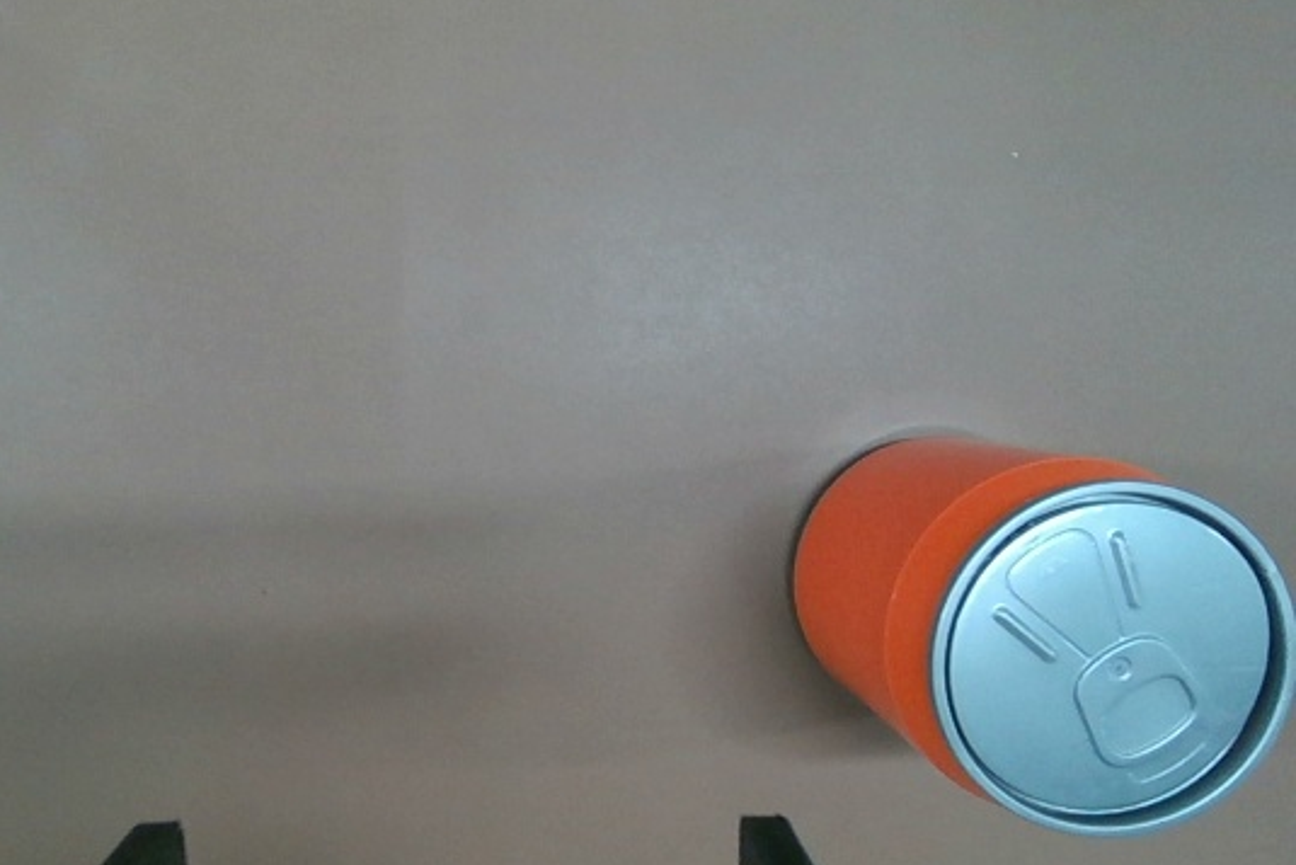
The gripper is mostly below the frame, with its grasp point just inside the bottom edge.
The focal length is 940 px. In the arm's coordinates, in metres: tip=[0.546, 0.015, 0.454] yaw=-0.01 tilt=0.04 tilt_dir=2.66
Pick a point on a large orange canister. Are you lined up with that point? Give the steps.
Large orange canister: at (1062, 621)
Where the gripper would land: (527, 513)
Offset right in the image ≈ 0.249 m
Offset up in the image ≈ -0.030 m
Image right, in the arm's axes = (cos(yaw), sin(yaw)) = (cos(-0.01), sin(-0.01)) = (1.000, -0.010)
Image up, in the arm's axes = (-sin(yaw), cos(yaw)) = (0.010, 1.000)
Move = offset right · image right + offset up · image up = 0.249 · (1.000, -0.010) + (-0.030) · (0.010, 1.000) = (0.249, -0.032) m
New position = tip + move = (0.546, 0.015) + (0.249, -0.032) = (0.795, -0.017) m
Length of the move = √(0.249² + (-0.032)²) = 0.251 m
Lined up (within 0.02 m)? 0.251 ≥ 0.02, so no
